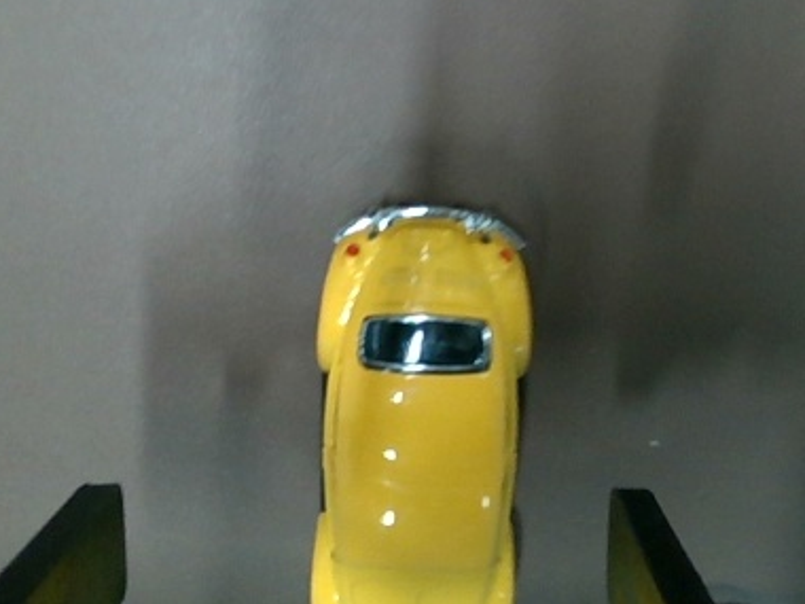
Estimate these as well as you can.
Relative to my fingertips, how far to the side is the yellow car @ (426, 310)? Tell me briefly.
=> 1.1 cm to the right, more or less.
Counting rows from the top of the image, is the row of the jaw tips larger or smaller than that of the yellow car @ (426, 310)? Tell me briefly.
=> The row number is larger for the jaw tips.
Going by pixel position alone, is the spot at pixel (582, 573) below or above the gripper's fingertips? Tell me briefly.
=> The spot at pixel (582, 573) appears below the gripper's fingertips in the photo.
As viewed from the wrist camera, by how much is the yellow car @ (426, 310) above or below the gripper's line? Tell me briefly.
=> Moving 4.1 cm up aligns it.
